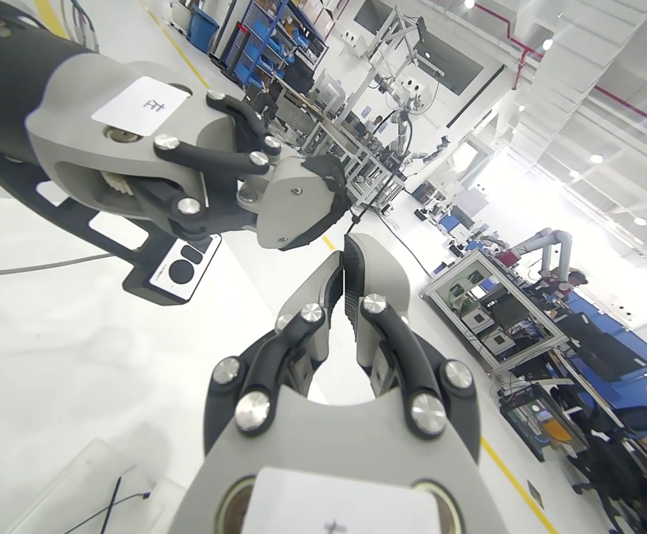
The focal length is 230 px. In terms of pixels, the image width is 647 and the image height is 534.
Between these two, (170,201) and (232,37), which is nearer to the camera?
(170,201)

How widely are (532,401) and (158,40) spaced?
20.303ft

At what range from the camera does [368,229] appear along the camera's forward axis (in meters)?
3.524

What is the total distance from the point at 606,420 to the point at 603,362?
0.637 metres

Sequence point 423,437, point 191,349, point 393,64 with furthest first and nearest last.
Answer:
point 393,64, point 191,349, point 423,437

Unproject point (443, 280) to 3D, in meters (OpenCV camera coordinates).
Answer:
(1.567, 0.170, 2.869)

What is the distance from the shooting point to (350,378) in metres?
1.456

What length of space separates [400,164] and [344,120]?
131.8 cm

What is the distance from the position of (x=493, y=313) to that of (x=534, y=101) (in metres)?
4.206

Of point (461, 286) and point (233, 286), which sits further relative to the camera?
point (461, 286)

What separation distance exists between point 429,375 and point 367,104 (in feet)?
17.138

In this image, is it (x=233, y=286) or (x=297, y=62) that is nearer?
(x=233, y=286)

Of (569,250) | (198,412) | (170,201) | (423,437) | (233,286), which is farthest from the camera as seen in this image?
(569,250)

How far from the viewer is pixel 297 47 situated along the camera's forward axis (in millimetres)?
3787

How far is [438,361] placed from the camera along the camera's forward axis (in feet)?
0.241

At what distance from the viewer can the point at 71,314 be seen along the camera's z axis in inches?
11.72

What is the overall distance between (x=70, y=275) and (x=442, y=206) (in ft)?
22.138

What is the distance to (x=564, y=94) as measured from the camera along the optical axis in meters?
3.133

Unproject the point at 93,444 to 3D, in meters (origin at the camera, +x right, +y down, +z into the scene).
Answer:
(-0.214, 0.165, 0.250)

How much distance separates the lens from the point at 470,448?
0.184 feet

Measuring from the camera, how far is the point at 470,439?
57 millimetres

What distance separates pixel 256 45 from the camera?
376.0 centimetres

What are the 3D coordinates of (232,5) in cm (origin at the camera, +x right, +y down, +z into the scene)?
(-150.0, -436.6, 361.6)
